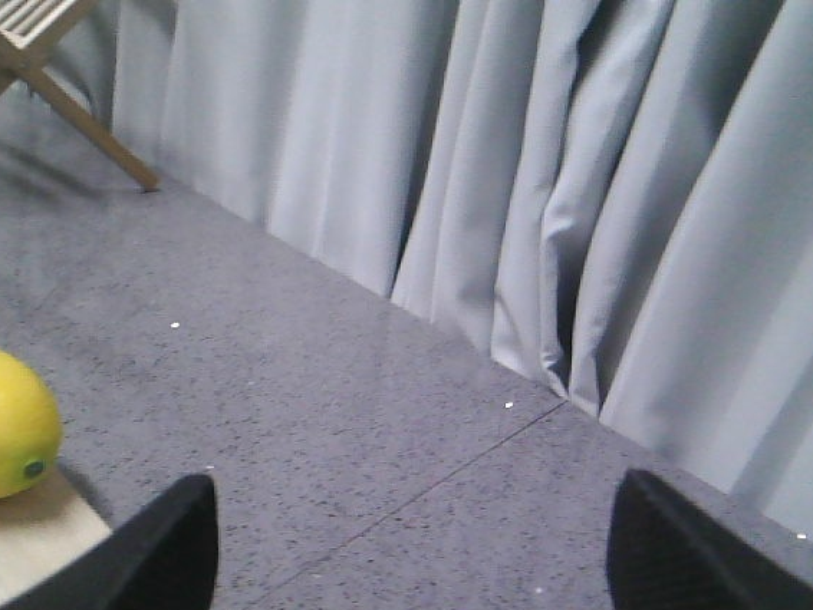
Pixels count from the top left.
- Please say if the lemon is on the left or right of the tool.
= left
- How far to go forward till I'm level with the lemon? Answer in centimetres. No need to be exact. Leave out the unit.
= 18
